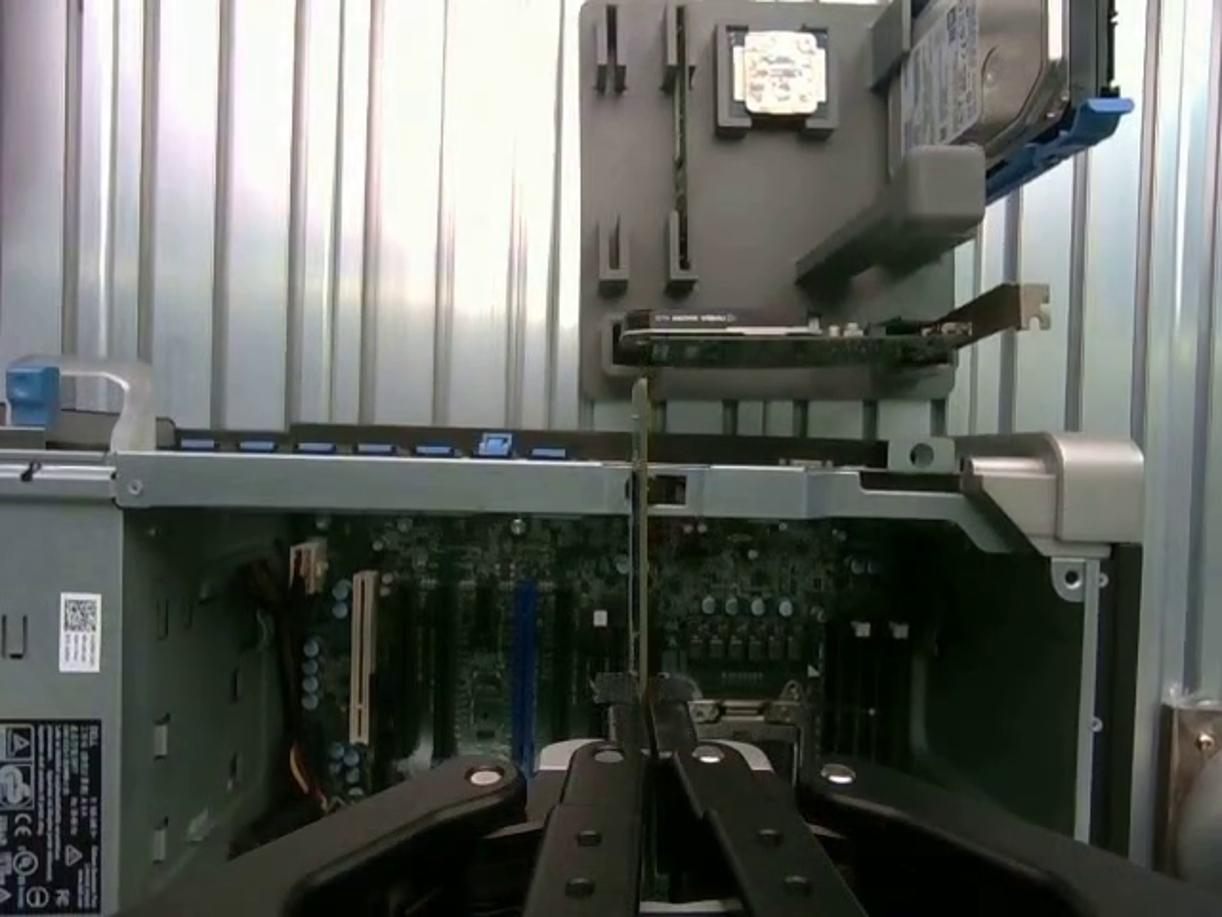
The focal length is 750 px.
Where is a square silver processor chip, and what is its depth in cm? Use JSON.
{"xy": [783, 65], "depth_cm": 39.5}
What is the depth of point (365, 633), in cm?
37.9
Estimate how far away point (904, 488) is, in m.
0.268
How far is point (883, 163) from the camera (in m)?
0.411
